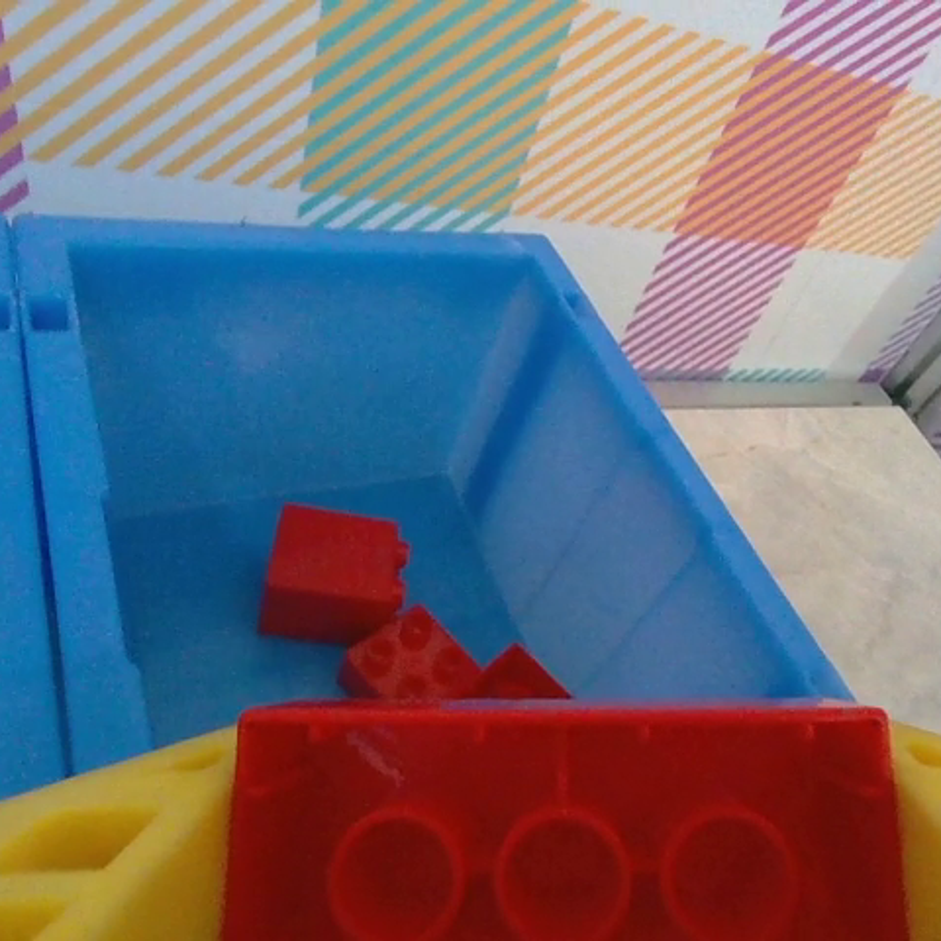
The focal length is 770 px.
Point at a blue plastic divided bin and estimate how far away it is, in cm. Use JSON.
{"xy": [438, 383], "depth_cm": 27.4}
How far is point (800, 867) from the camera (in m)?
0.07
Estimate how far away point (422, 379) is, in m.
0.27
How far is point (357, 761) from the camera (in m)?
0.07
